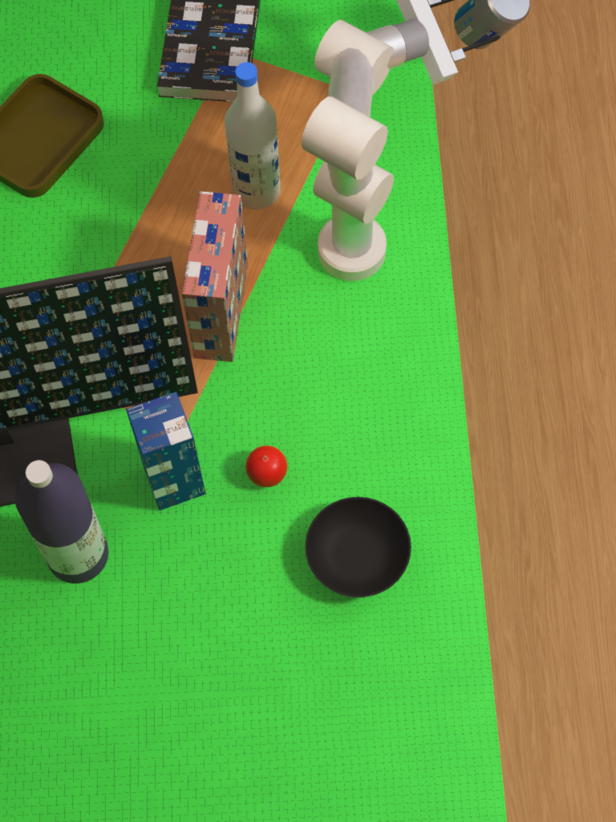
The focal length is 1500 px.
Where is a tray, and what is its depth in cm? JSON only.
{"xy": [44, 133], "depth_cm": 241.0}
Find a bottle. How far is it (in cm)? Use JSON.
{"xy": [252, 143], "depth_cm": 218.5}
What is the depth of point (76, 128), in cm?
241.4
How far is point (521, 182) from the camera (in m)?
3.31
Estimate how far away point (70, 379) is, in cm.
201.5
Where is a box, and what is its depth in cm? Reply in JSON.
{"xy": [167, 450], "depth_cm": 197.3}
